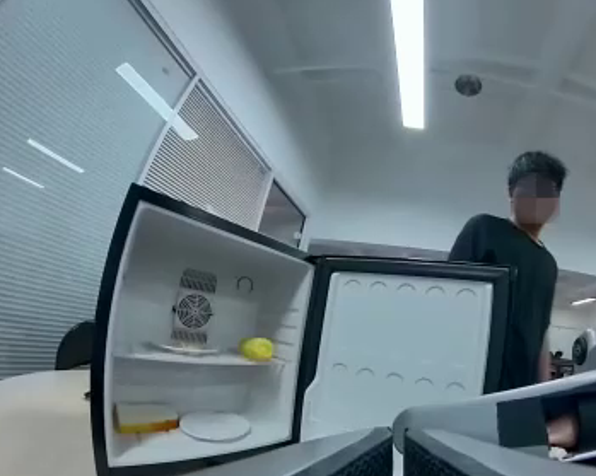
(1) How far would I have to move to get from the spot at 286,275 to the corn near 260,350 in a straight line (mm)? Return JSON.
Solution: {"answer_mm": 211}
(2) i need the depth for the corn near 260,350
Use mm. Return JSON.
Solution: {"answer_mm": 527}
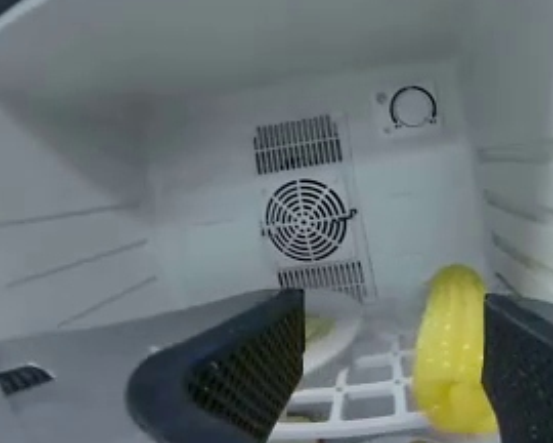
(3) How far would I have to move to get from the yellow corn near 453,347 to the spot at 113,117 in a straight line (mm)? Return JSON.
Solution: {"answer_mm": 325}
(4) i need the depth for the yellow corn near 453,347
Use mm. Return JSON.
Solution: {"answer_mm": 124}
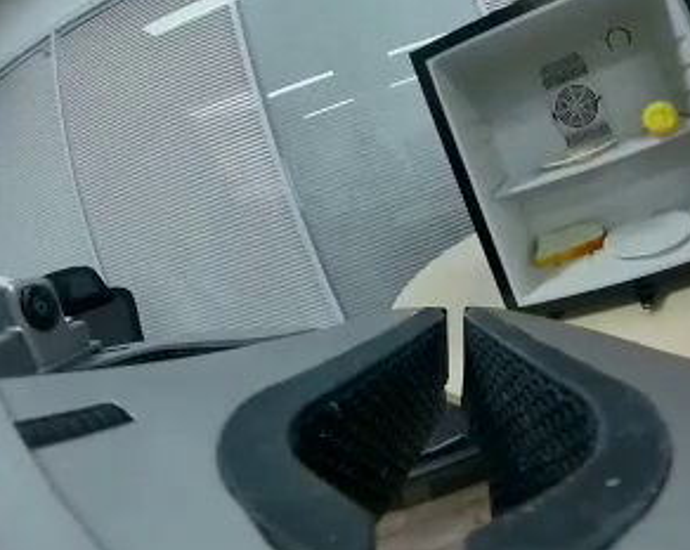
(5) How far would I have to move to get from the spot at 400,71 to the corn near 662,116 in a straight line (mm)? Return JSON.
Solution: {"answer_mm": 1264}
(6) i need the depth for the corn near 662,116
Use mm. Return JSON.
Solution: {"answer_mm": 310}
